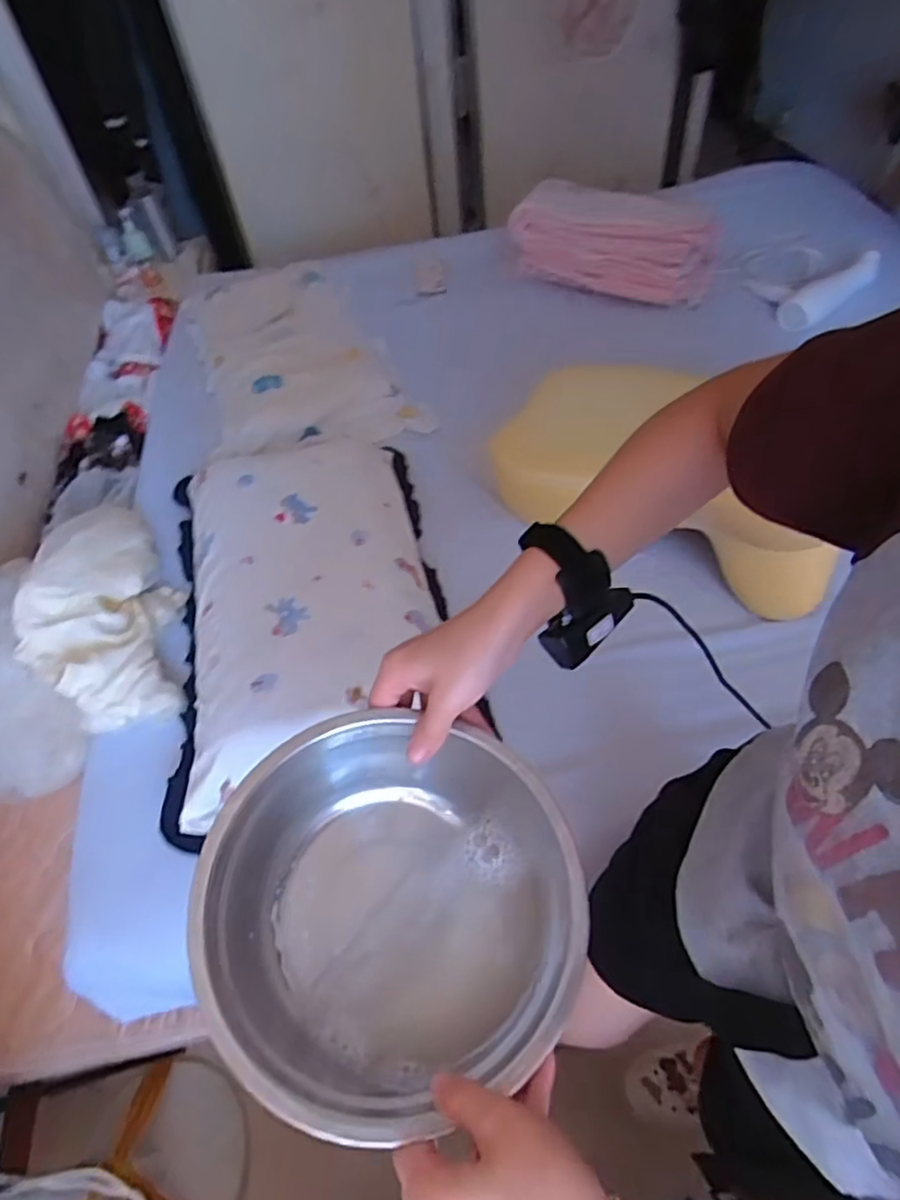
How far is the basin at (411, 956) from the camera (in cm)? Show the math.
Edge pixels: (387, 711), (387, 1149)
Physical size ≈ 26.9 cm
Apparent size = 1149 − 711 = 438 px
Focal length ≈ 660 px
Distance from the camera = focal length × physical size ÷ apparent size = 660 × 26.9 ÷ 438 = 40.5 cm
